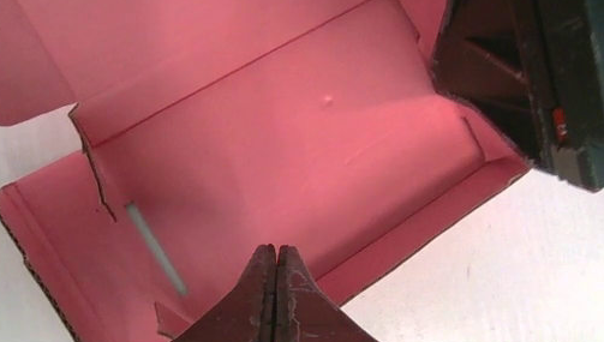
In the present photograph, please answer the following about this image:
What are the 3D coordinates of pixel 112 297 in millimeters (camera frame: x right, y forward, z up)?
(-54, 142, -36)

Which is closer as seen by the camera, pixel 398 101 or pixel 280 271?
pixel 280 271

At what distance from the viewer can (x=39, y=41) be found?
11.3 centimetres

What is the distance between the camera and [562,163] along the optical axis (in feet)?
0.363

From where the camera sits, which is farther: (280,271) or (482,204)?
(482,204)

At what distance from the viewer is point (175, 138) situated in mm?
169

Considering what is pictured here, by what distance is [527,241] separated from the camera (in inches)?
7.93

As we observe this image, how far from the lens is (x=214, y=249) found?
6.62 inches

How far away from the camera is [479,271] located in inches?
7.65

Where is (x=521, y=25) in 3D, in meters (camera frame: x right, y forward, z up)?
(0.044, 0.107, 0.029)

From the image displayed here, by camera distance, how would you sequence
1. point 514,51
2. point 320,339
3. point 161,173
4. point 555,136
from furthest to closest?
point 161,173, point 514,51, point 555,136, point 320,339

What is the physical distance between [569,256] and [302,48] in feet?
0.435

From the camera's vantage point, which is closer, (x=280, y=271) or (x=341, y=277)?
(x=280, y=271)

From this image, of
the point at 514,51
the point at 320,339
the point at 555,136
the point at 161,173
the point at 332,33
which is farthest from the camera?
the point at 332,33

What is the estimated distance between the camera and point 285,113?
18.0 cm

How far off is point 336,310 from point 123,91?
9.1 cm

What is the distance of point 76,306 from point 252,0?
0.328 feet

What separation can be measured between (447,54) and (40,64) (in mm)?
121

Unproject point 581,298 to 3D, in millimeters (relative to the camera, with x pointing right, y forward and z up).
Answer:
(111, 205, -51)

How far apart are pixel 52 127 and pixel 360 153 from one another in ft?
0.341

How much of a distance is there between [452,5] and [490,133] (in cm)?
6.1

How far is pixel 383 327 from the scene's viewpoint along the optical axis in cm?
18.2

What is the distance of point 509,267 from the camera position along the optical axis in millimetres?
198
